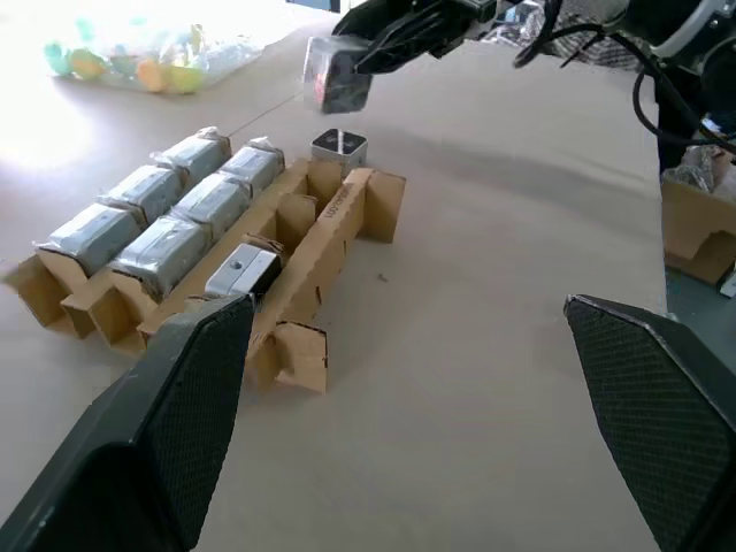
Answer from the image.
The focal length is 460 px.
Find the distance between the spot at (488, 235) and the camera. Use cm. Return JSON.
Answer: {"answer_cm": 33}
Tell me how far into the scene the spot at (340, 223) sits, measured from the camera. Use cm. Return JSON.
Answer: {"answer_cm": 27}
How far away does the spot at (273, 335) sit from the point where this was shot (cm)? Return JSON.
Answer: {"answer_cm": 21}
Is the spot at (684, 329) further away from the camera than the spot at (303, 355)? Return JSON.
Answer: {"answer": false}
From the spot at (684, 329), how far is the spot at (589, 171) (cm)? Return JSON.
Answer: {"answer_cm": 39}
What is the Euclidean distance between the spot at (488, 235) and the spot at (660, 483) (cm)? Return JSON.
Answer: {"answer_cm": 27}
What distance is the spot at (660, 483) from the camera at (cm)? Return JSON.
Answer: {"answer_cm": 7}
